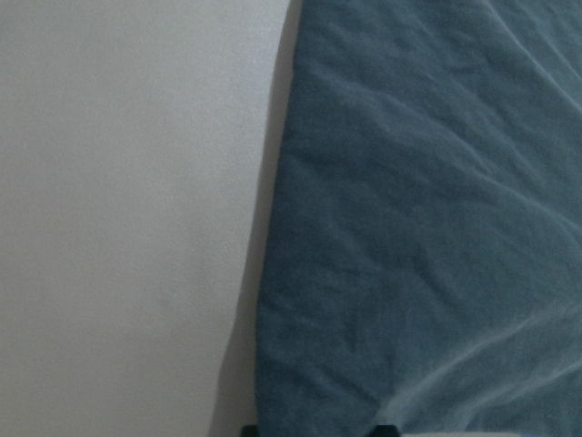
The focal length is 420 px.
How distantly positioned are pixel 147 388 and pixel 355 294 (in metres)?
0.077

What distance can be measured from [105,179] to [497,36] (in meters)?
0.194

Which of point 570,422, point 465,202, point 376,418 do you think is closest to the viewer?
point 376,418

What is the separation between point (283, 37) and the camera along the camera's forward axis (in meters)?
0.168

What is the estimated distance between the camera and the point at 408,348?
15.8 centimetres

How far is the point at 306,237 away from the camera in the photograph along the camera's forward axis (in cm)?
15.7

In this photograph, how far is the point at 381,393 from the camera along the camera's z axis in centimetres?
15.0

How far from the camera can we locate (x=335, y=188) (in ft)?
0.538

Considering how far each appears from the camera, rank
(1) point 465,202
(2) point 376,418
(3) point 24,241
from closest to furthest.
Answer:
(3) point 24,241 < (2) point 376,418 < (1) point 465,202

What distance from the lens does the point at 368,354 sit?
6.01 inches

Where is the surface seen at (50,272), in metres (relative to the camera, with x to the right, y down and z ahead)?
(-0.072, 0.016, 0.127)

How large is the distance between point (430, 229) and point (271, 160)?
0.229ft

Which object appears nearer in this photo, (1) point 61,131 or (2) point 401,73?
(1) point 61,131

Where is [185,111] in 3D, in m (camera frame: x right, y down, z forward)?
(-0.037, -0.039, 0.149)

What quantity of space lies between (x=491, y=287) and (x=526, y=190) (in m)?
0.056

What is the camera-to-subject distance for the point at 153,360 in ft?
0.448

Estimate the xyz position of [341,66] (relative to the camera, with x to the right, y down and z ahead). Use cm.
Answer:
(2.1, -6.4, 17.5)

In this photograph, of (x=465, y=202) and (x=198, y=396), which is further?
(x=465, y=202)

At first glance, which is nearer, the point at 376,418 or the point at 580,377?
the point at 376,418

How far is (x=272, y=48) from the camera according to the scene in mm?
166

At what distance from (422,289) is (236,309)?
0.072 meters

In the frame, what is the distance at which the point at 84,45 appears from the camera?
137 mm

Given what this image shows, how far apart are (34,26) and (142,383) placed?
117 millimetres
